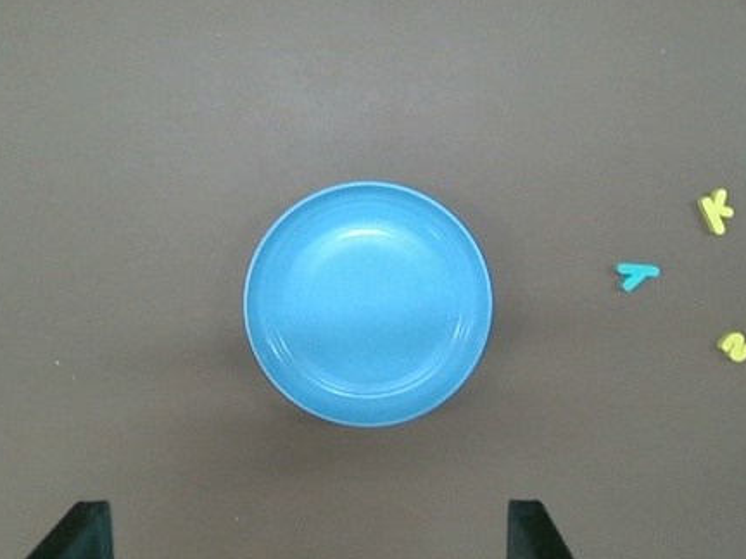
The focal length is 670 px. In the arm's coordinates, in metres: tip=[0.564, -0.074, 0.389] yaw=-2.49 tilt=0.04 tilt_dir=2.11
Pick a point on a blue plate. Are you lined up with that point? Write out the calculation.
Blue plate: pixel (370, 282)
Going straight down, the gripper lands at: (344, 277)
Error right in the image ≈ 0.021 m
Error up in the image ≈ -0.004 m
Image right, in the arm's axes = (cos(yaw), sin(yaw)) = (cos(-2.49), sin(-2.49)) = (-0.795, -0.606)
Image up, in the arm's axes = (-sin(yaw), cos(yaw)) = (0.606, -0.795)
Move = error right * image right + error up * image up = 0.021 * (-0.795, -0.606) + (-0.004) * (0.606, -0.795) = (-0.019, -0.010) m
Target = tip + move = (0.564, -0.074) + (-0.019, -0.010) = (0.545, -0.084) m
Length of the move = sqrt((-0.019)^2 + (-0.010)^2) = 0.021 m
Lined up (within 0.02 m)? 0.021 >= 0.02, so no
